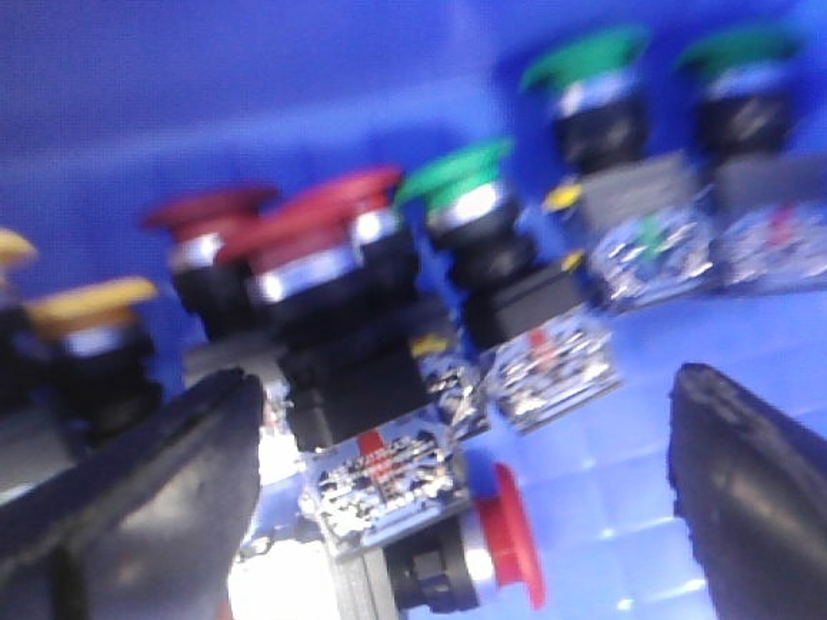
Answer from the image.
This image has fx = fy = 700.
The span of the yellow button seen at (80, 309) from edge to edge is 0.4 inches.
